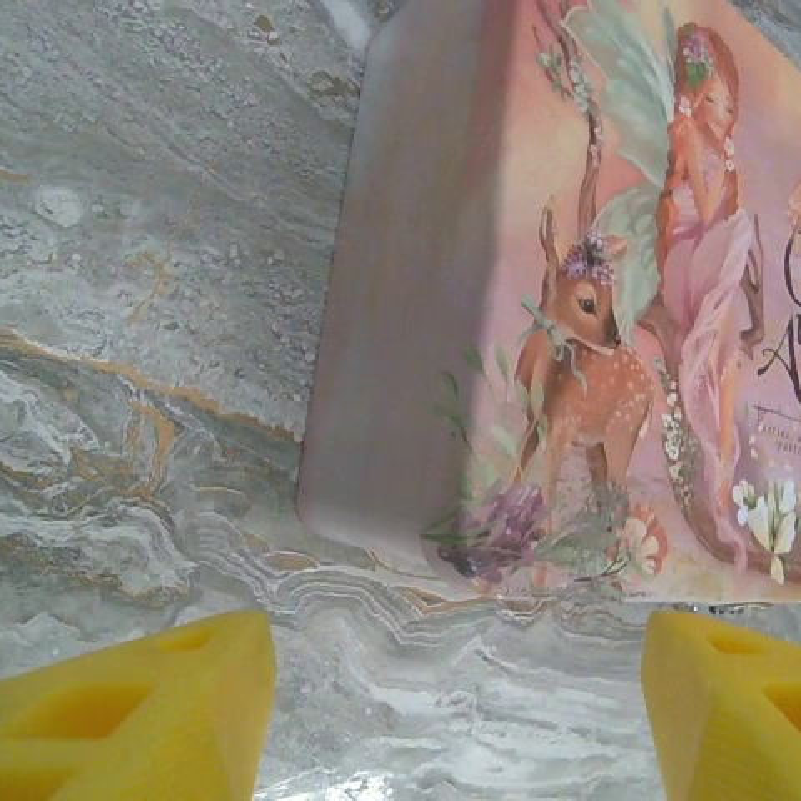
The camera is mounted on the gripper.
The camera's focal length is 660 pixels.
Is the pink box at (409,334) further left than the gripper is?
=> yes
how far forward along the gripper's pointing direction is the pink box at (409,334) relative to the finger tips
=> 7.9 centimeters
